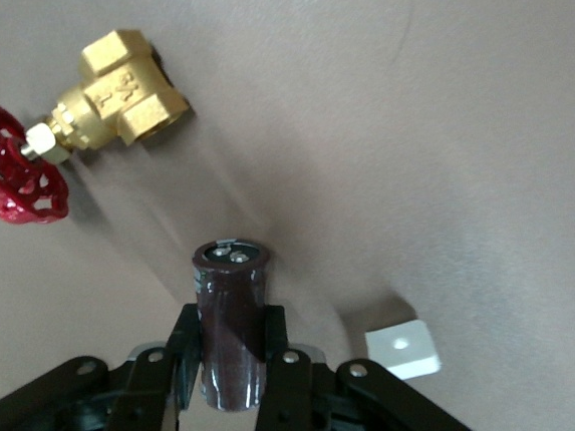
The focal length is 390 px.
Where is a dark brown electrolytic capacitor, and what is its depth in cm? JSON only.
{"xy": [230, 322], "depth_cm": 14.2}
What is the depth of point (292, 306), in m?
0.172
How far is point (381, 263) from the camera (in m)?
0.162
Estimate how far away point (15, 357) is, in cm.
19.7
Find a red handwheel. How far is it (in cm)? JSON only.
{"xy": [48, 188], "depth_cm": 14.8}
